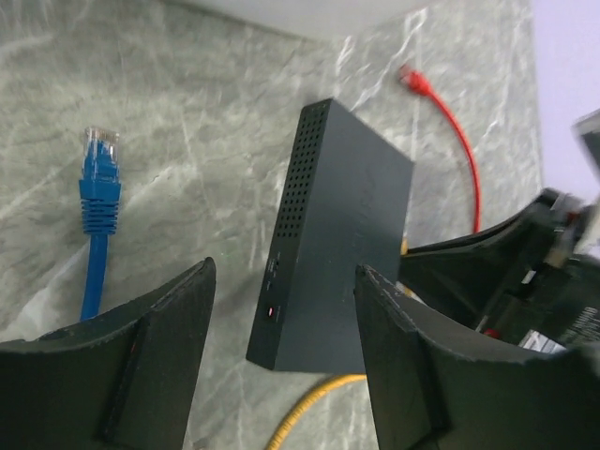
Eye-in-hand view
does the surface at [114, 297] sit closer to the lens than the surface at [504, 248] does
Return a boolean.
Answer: True
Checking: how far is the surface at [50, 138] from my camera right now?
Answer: Approximately 14.3 cm
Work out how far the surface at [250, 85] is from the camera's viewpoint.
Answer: Approximately 20.9 cm
